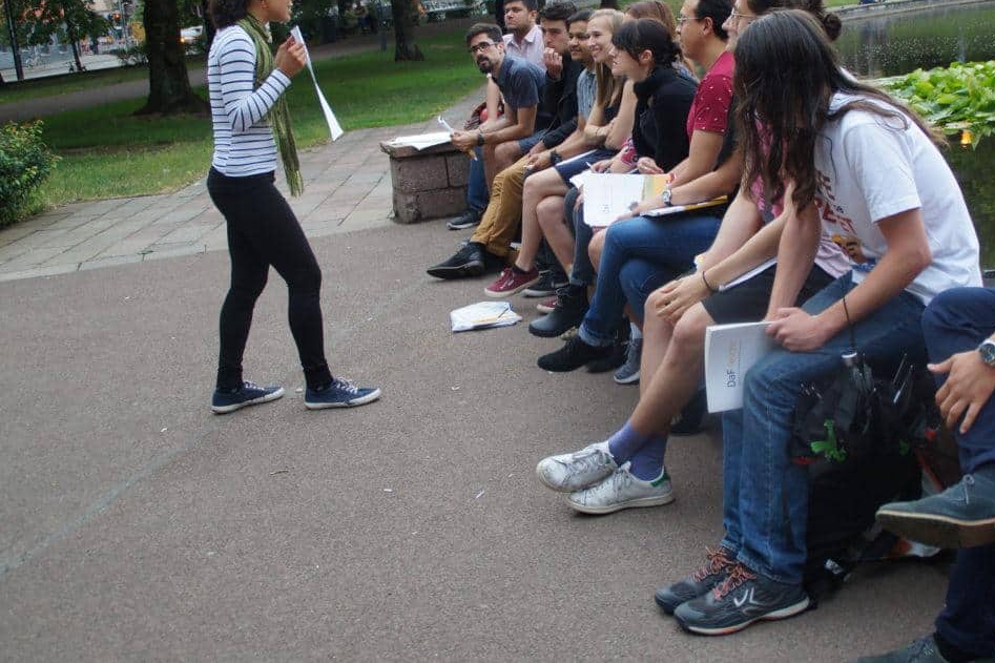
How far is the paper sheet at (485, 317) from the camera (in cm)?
578.1
